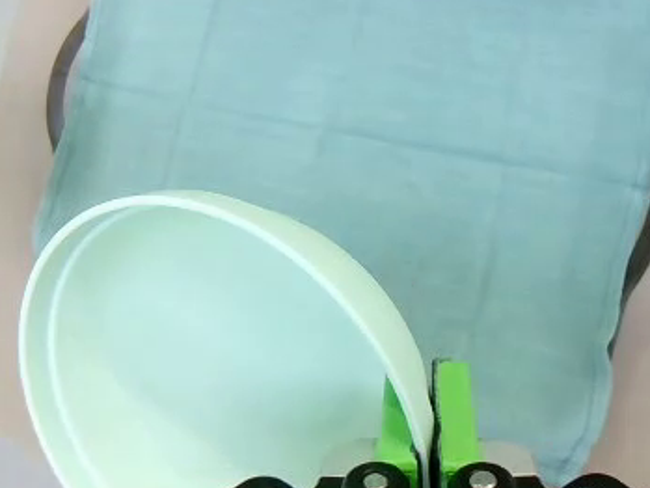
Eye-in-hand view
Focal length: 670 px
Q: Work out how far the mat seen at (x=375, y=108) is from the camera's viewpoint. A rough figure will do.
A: Roughly 40cm from the viewpoint.
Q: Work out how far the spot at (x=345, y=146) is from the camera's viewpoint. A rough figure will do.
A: Roughly 41cm from the viewpoint.
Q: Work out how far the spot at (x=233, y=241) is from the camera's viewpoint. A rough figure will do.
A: Roughly 16cm from the viewpoint.
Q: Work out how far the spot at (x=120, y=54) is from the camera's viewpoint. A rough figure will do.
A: Roughly 47cm from the viewpoint.
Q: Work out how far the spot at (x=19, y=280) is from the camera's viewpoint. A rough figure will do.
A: Roughly 52cm from the viewpoint.
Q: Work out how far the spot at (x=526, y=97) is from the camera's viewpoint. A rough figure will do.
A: Roughly 37cm from the viewpoint.
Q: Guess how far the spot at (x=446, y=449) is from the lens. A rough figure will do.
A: The camera is 12cm from the spot at (x=446, y=449).
